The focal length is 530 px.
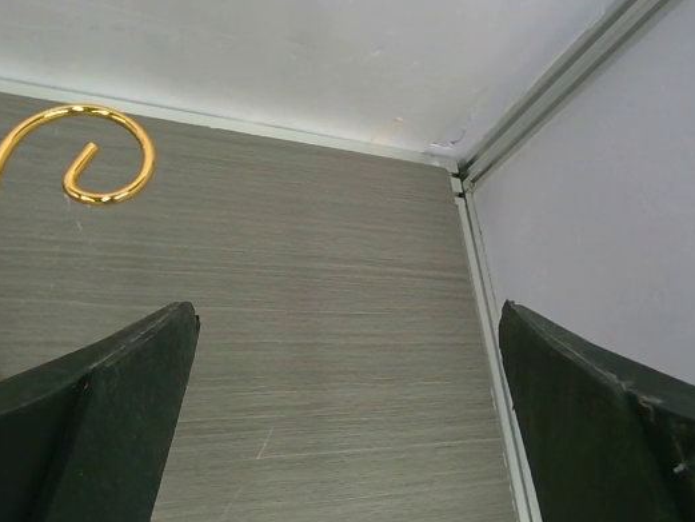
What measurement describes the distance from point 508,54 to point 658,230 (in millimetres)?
226

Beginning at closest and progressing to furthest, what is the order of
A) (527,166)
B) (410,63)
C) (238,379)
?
1. (238,379)
2. (410,63)
3. (527,166)

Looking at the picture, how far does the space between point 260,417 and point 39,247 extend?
0.230 m

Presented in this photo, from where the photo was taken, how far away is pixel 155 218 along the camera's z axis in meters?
0.479

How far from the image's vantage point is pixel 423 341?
1.737 feet

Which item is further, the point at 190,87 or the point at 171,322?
the point at 190,87

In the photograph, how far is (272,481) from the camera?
0.423 m

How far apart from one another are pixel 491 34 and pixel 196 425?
1.458ft

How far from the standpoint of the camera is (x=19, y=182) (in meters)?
0.447

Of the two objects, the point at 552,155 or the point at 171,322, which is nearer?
the point at 171,322

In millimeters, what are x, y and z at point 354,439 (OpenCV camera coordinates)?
(6, 157, 462)

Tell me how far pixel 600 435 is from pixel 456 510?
16.94 inches

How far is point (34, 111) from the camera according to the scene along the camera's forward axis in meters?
0.478

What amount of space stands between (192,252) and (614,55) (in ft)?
1.456

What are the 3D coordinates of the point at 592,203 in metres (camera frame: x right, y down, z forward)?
(0.245, -0.057, 0.518)

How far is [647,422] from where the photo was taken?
0.074 meters

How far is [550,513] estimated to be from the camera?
4.38 inches

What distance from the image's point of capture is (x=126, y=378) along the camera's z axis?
0.346 ft

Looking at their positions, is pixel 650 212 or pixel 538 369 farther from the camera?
pixel 650 212

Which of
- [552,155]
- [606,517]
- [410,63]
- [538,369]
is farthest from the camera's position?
[552,155]

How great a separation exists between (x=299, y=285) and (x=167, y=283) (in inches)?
4.73

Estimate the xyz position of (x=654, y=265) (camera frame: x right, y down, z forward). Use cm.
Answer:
(26.8, 0.3, 45.1)

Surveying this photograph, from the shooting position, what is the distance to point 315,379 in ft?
1.548
